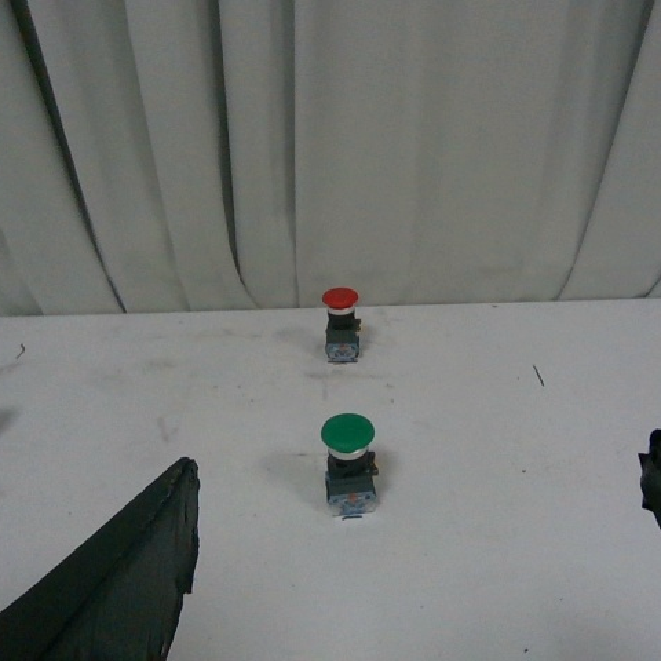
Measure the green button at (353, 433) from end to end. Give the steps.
Actual size ≈ 3.8 cm
Edges: (321, 433), (373, 433)
Apparent size = 373 − 321 = 52 px
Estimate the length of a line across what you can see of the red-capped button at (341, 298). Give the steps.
Actual size ≈ 3.6 cm
Edges: (322, 298), (357, 298)
Apparent size = 357 − 322 = 35 px
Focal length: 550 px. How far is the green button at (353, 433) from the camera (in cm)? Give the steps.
Distance from the camera = focal length × actual size / apparent size = 550 × 3.8 / 52 = 40.2 cm
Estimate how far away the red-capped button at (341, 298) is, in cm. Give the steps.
Distance from the camera = focal length × actual size / apparent size = 550 × 3.6 / 35 = 56.6 cm
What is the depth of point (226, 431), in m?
0.514
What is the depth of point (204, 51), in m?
0.524
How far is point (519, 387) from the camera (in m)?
0.557
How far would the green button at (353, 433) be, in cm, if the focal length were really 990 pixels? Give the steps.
Distance from the camera = focal length × actual size / apparent size = 990 × 3.8 / 52 = 72.3 cm
